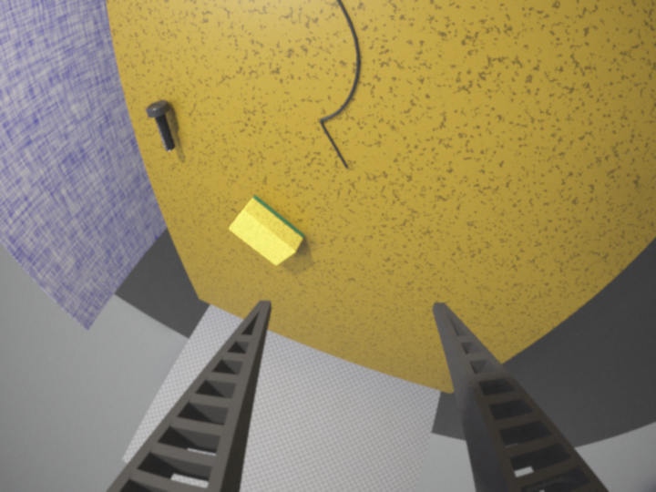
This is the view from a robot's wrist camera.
jaw alignment to the bolt seen at (161, 122): left: 22.5 cm, up: 5.1 cm
the point at (634, 78) alignment move from the tool axis: right: 23.5 cm, up: 13.2 cm
sideways and up-down fingertip shift to the point at (495, 8): right: 11.1 cm, up: 15.5 cm
fingertip-to-sponge seen at (267, 231) distance: 28.9 cm
gripper approach offset of the bolt seen at (161, 122): 27.0 cm
fingertip advance needed to reach the point at (495, 8): 13.2 cm
